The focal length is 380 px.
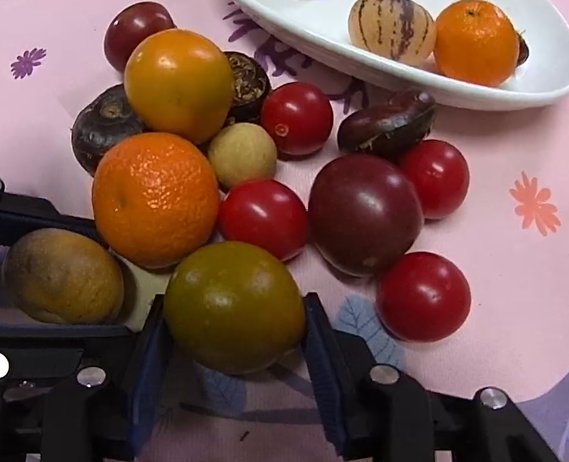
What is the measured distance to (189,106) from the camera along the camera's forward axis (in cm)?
11.3

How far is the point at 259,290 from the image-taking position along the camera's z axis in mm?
96

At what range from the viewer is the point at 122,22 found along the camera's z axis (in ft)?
0.48

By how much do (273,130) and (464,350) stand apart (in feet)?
0.36

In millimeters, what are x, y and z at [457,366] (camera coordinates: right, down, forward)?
(65, 50, 124)

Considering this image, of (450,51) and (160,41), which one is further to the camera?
(450,51)

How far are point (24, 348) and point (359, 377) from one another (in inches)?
3.39

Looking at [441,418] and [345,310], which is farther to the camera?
[345,310]

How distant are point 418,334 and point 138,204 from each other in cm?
9.6

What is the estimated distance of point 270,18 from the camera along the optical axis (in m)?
0.14

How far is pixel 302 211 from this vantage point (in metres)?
0.12

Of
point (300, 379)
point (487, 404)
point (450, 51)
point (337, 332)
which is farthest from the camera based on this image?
point (450, 51)

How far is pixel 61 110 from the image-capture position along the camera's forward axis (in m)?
0.16

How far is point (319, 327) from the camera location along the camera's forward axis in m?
0.10

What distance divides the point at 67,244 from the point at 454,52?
18.0cm

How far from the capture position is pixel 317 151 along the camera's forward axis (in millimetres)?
156

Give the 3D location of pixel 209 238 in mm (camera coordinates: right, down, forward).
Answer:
(-25, 3, 125)

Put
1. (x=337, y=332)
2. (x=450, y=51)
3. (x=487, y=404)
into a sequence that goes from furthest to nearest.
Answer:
1. (x=450, y=51)
2. (x=337, y=332)
3. (x=487, y=404)

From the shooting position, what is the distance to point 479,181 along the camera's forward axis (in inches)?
6.22

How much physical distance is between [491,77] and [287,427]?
0.17m

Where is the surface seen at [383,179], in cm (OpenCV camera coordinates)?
(3.0, -1.5, 11.2)

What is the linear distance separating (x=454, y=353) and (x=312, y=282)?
6.1 centimetres
